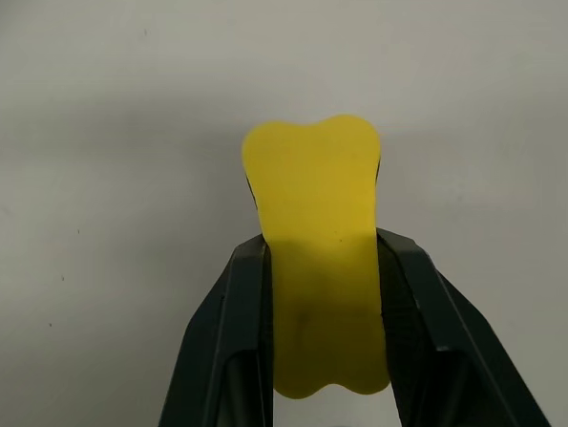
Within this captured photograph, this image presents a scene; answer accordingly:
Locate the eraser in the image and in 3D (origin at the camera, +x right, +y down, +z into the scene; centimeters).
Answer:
[317,231], at (0.8, 0.4, 8.7)

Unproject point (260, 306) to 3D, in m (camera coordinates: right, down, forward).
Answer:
(-0.004, 0.016, 0.067)

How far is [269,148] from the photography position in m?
0.092

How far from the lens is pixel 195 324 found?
0.066 m

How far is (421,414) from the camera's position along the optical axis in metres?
0.067

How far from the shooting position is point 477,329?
6.3cm

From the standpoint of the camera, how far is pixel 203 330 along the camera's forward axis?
6.5cm

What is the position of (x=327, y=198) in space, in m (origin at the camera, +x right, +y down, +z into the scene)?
(0.010, -0.004, 0.089)

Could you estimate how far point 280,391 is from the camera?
86 mm

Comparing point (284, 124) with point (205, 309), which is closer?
point (205, 309)

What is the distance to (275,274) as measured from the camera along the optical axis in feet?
0.283

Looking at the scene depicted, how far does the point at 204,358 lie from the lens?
61mm

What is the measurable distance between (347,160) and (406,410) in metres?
0.054

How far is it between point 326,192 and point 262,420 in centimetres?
5.0

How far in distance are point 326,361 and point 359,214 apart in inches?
1.35

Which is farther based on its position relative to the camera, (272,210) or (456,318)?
(272,210)
